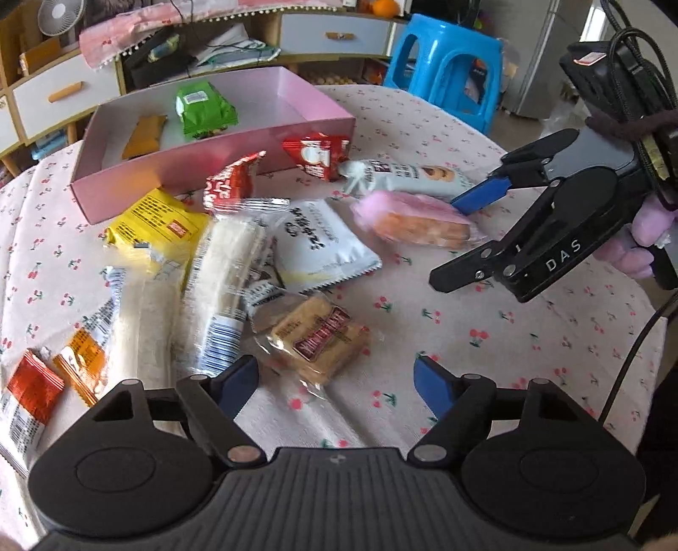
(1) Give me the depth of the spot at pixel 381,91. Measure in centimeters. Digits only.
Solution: 44.1
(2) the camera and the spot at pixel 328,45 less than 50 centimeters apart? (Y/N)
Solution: N
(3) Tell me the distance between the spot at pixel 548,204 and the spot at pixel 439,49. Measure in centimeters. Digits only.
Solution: 90.5
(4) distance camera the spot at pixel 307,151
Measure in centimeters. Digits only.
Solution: 22.9
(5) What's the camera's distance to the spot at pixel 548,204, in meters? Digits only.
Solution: 0.142
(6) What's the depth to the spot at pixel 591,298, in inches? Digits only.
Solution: 8.9
